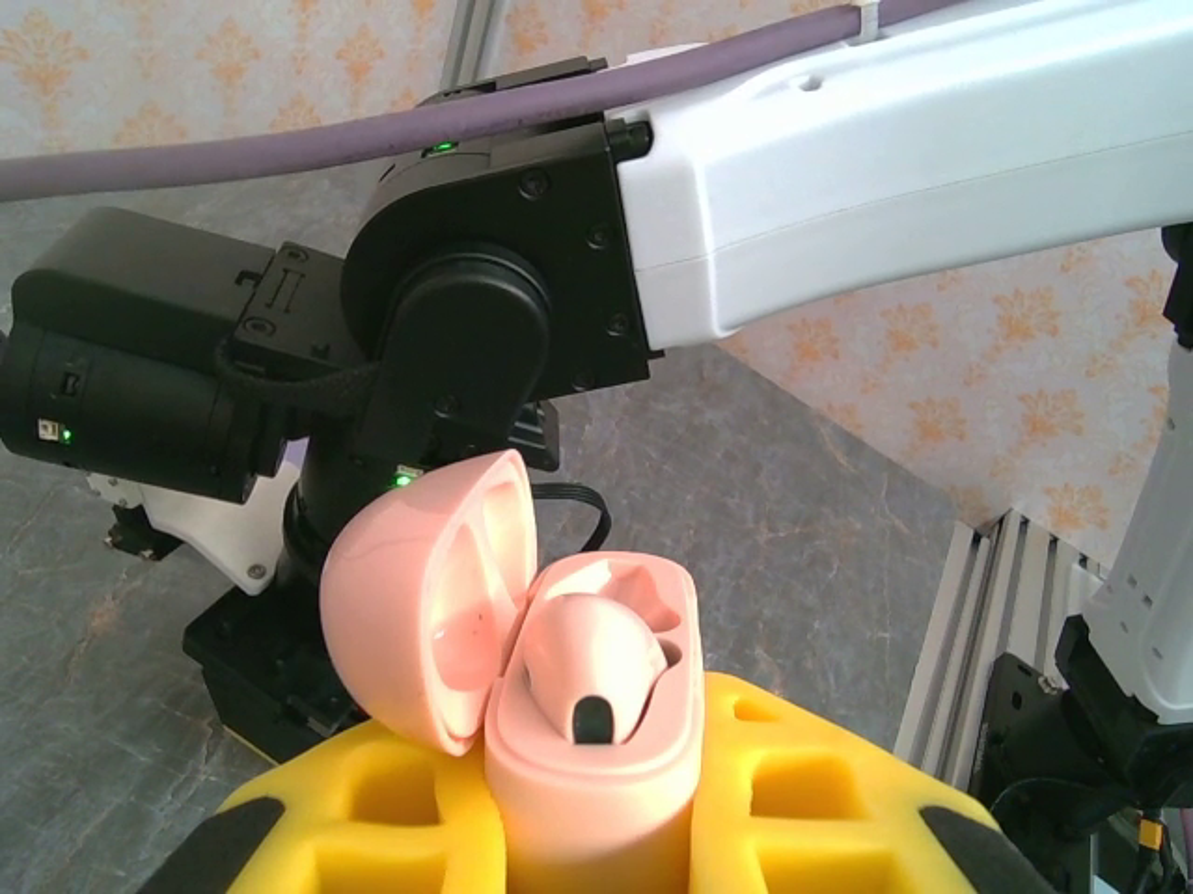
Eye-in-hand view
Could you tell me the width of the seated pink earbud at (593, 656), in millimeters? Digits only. 13
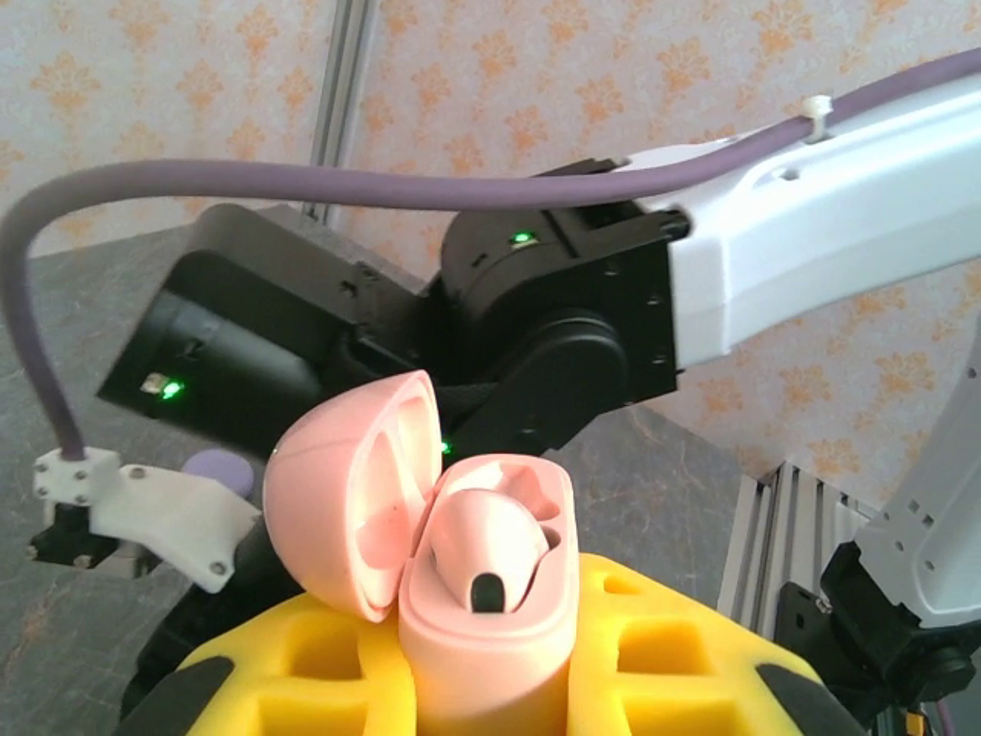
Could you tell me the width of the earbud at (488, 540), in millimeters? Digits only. 14
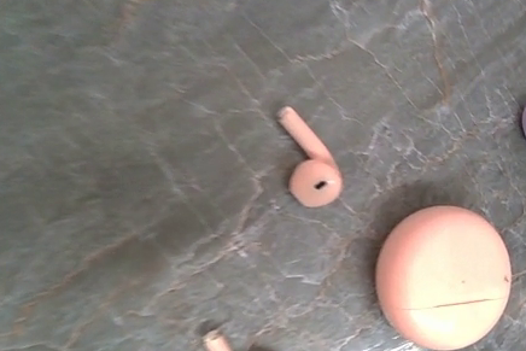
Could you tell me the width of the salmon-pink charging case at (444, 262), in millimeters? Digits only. 47
